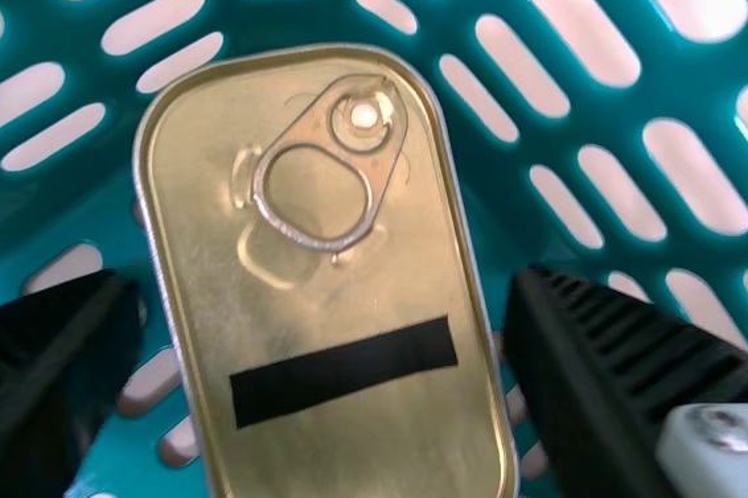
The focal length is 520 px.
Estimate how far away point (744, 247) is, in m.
0.093
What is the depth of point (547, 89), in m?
0.103
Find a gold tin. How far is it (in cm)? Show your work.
Pixel: (331, 455)
Opposite edges: (176, 349), (478, 282)
Size in pixels = √((478 − 176)² + (349 − 282)²) = 309 px
True size ≈ 5.8 cm
Distance = focal length × true size / size in pixels = 520 × 5.8 / 309 = 9.8 cm
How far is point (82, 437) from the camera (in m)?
0.090
